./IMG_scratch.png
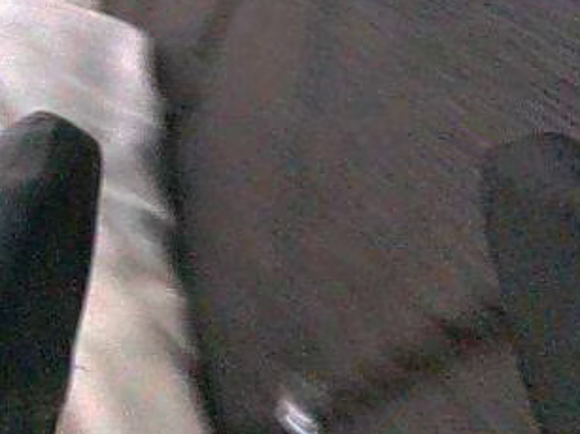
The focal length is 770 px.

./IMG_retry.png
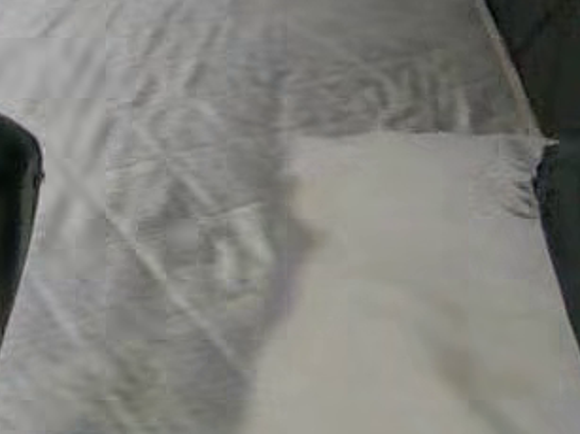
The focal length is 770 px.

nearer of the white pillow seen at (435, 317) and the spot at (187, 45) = The white pillow seen at (435, 317)
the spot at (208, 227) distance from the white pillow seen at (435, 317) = 336 mm
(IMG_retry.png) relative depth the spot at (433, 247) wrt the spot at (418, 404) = 88 mm
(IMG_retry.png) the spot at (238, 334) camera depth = 626 mm
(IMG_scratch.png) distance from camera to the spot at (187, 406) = 269 mm
